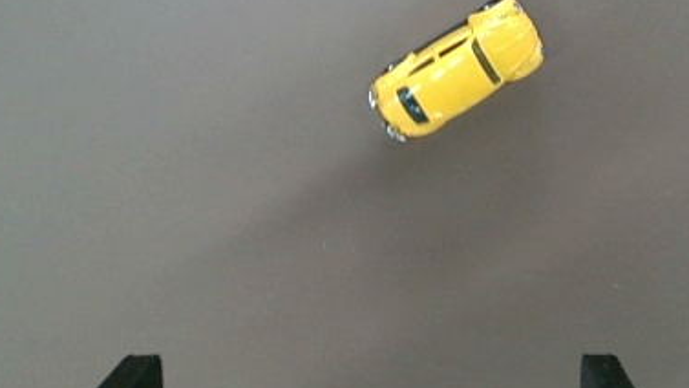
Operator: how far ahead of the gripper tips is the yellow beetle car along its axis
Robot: 10.4 inches
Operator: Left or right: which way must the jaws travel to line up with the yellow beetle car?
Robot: right
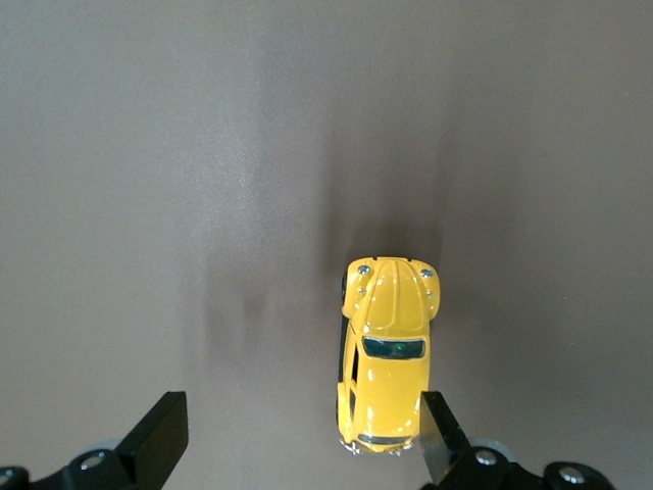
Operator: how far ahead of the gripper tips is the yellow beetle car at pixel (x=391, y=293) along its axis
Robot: 1.0 inches
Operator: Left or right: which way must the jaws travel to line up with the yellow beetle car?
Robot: right
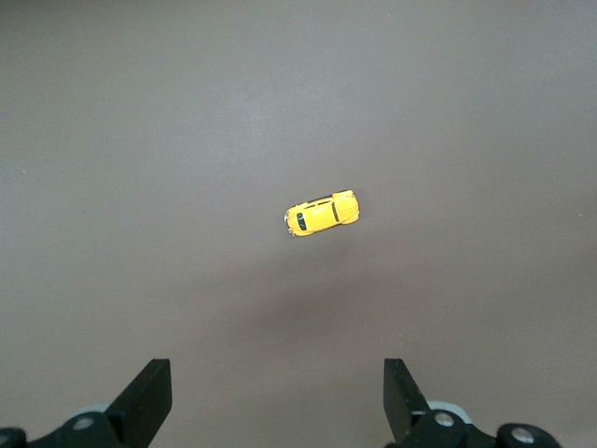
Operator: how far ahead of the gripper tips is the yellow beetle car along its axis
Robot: 14.0 inches
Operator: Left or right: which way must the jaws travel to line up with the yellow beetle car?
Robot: right
